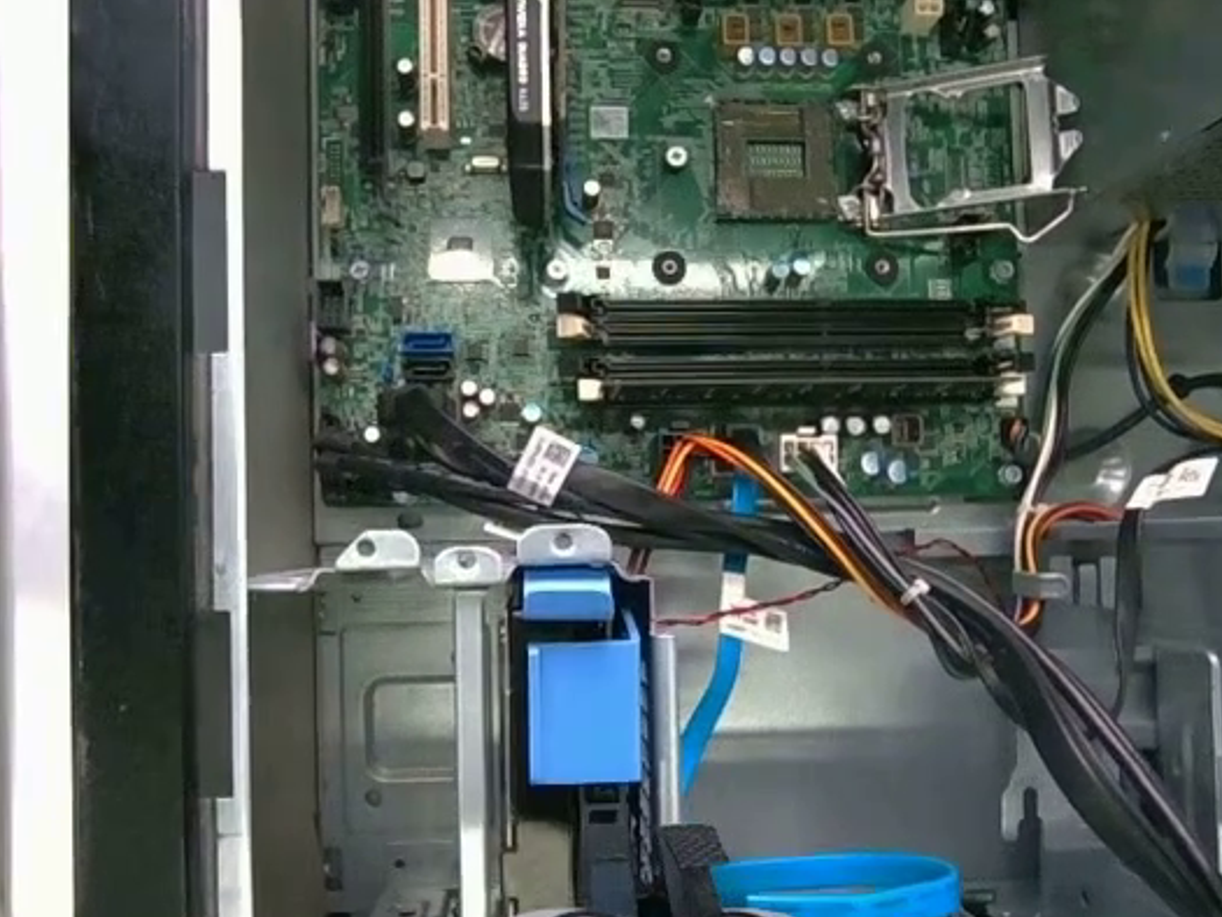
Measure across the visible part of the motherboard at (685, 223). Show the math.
Actual size ≈ 22.9 cm
Edge pixels: (317, 223), (990, 223)
Size in the image = 990 - 317 = 673 px
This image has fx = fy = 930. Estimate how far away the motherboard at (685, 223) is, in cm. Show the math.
Distance from the camera = focal length × actual size / size in the image = 930 × 22.9 / 673 = 31.6 cm
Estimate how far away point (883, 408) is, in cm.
31.6
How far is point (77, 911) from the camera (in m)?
0.15
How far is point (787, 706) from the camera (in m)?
0.33
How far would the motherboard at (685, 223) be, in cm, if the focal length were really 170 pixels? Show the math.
Distance from the camera = focal length × actual size / size in the image = 170 × 22.9 / 673 = 5.8 cm
